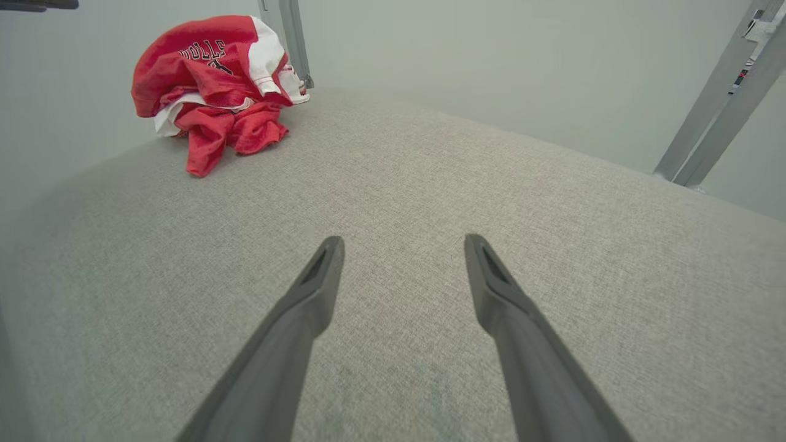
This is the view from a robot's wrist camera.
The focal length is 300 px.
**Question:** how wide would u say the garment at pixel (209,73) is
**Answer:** 6.6 inches.

